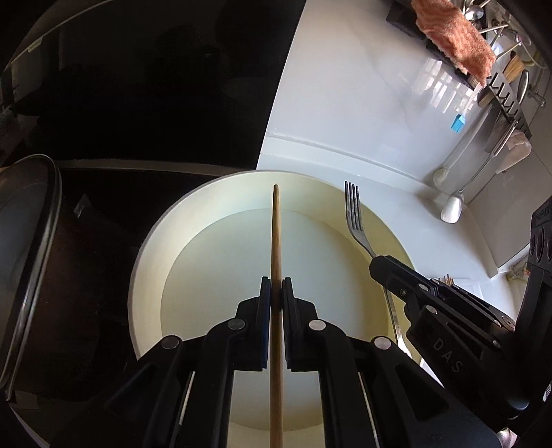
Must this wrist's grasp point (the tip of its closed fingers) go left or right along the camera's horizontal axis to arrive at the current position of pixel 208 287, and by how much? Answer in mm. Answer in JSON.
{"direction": "left", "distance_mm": 68}

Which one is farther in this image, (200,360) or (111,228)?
(111,228)

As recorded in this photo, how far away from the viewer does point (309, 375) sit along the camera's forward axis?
0.172 metres

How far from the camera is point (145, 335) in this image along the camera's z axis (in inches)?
4.84

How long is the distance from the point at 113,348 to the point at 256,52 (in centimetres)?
33.4

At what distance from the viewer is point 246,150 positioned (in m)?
0.304

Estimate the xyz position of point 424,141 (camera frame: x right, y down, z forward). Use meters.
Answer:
(0.338, -0.203, 0.361)

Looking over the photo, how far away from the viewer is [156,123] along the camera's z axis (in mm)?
247

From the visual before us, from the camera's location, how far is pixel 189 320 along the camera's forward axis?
0.175 m

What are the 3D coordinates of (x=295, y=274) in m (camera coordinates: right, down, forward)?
(0.022, 0.049, 0.232)

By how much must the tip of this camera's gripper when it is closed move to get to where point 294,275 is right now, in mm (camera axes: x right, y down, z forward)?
(20, 15, 100)

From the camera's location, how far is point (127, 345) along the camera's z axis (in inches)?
4.93

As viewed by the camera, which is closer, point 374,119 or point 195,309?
point 195,309

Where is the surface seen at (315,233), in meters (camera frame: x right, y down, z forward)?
(0.052, 0.003, 0.272)

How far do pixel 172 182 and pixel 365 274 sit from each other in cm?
31.2

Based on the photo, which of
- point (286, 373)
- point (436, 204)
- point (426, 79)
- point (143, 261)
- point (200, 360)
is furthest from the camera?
point (436, 204)

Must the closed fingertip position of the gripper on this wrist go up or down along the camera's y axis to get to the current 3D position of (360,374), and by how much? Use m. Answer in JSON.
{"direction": "down", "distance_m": 0.018}

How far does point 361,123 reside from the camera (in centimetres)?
34.4

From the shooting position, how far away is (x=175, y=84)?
0.204 meters

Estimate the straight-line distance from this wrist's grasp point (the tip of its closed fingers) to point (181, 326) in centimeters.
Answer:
11.1

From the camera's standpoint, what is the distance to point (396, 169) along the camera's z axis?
43.3 centimetres

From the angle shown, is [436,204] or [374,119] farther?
[436,204]

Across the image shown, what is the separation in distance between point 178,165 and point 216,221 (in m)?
0.146

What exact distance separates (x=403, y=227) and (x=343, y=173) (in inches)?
6.68

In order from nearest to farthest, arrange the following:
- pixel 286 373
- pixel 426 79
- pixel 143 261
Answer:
pixel 143 261 → pixel 286 373 → pixel 426 79

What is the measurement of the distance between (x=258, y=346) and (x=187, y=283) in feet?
0.507

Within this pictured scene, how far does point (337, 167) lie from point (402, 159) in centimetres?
16.5
